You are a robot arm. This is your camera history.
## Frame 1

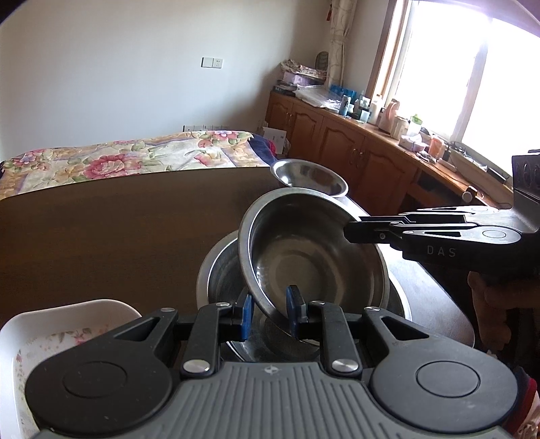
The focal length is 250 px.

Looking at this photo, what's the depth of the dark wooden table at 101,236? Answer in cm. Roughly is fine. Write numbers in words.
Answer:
Twenty-five centimetres.
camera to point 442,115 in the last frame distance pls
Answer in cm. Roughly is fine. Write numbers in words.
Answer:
One hundred thirty centimetres.
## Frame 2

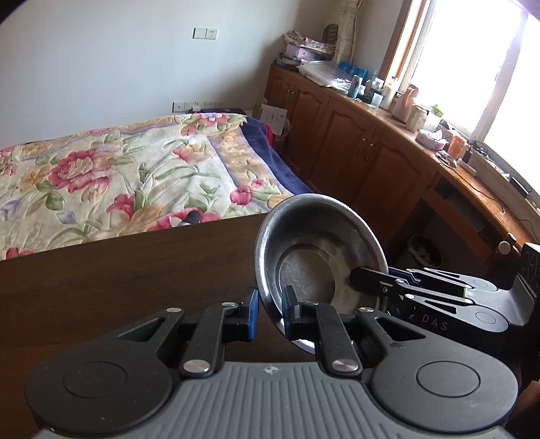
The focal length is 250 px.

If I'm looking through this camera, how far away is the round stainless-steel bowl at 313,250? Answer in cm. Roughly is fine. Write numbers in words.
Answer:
Twenty-two centimetres.
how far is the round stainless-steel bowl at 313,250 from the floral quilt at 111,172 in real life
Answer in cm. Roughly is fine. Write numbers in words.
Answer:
Eighty-two centimetres.
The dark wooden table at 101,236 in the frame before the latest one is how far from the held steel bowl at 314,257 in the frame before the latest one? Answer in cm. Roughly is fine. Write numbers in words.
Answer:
Twenty-four centimetres.
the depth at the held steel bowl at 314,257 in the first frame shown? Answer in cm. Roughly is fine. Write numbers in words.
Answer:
Twenty-one centimetres.
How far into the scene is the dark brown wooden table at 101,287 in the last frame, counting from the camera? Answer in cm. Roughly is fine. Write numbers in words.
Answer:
Twenty-one centimetres.
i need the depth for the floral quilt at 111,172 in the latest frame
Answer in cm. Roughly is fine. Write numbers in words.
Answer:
Seventy-three centimetres.
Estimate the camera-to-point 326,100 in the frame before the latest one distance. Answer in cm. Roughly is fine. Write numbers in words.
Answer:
One hundred sixty-two centimetres.
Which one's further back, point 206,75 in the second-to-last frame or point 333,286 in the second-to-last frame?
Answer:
Point 206,75 in the second-to-last frame.
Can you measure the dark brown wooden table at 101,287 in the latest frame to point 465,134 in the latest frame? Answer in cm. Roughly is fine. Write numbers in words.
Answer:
One hundred seventy-three centimetres.
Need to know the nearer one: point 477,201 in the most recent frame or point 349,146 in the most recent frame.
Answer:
Point 477,201 in the most recent frame.
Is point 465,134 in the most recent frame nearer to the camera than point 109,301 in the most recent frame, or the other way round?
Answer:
Point 109,301 in the most recent frame.
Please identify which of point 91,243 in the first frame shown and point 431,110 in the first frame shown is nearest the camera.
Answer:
Point 91,243 in the first frame shown.
